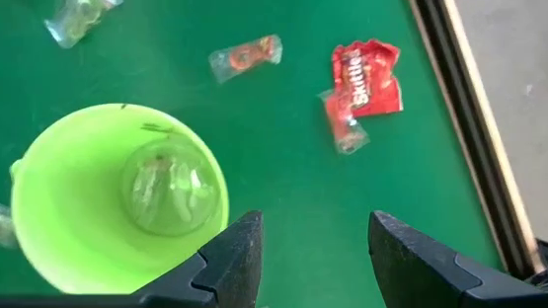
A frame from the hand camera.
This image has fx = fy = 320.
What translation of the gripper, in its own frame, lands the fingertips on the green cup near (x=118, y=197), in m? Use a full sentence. Shift 0.192 meters to the left, 0.083 meters down and 0.206 meters forward.
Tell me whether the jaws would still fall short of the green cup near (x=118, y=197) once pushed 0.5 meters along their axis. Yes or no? no
